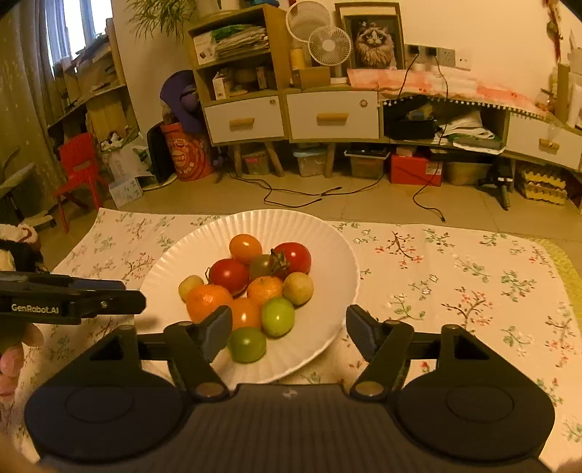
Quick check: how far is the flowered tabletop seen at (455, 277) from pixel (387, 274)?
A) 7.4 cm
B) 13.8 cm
A
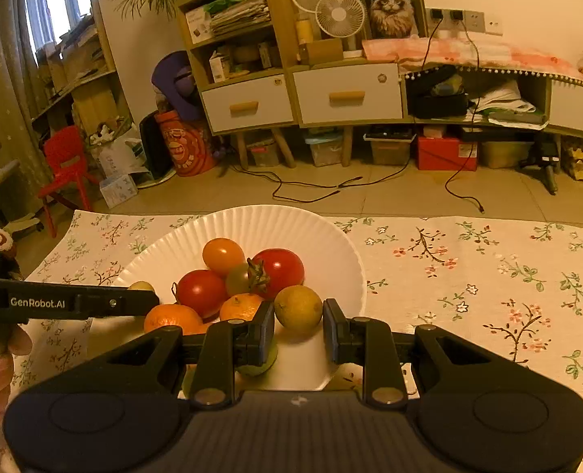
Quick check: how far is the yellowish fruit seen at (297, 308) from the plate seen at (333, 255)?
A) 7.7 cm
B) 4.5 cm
A
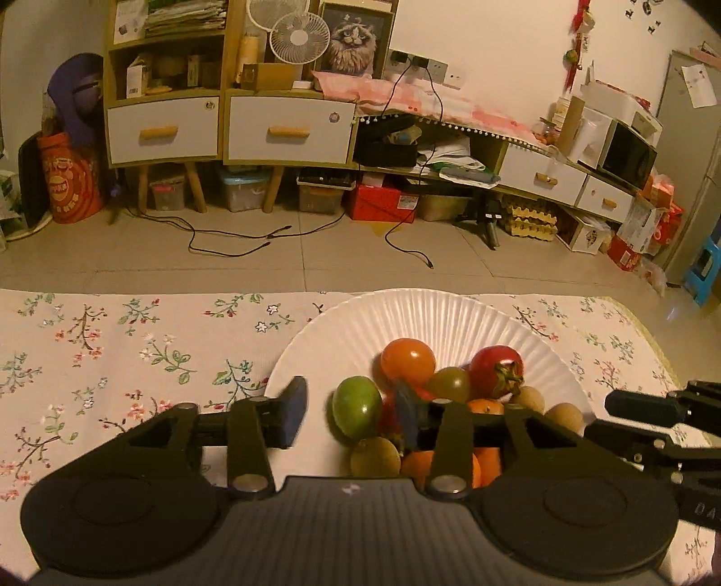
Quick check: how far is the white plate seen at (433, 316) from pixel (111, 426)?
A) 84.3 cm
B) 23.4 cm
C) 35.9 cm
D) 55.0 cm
B
